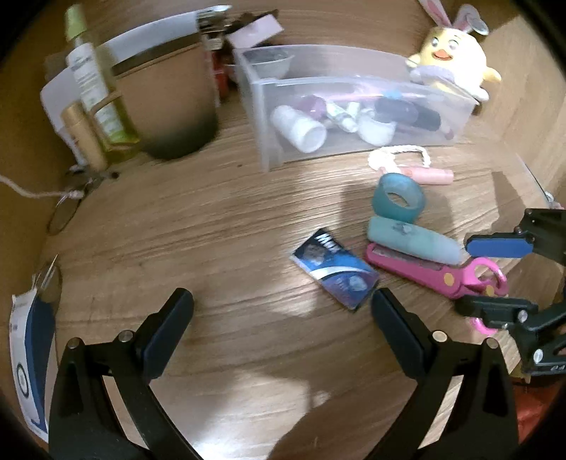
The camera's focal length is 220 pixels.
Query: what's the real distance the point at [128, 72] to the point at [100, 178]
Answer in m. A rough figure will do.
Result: Around 0.14 m.
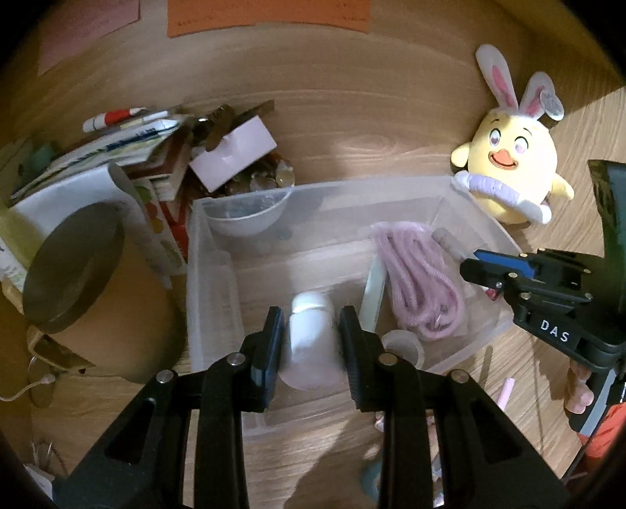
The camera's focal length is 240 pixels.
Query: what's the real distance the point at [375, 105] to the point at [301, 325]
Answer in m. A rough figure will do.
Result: Around 0.28 m.
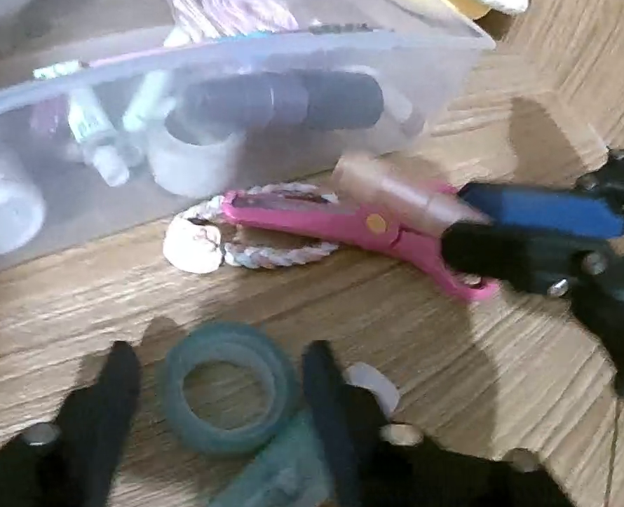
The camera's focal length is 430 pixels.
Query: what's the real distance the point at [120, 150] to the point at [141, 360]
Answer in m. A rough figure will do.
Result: Around 0.07 m.
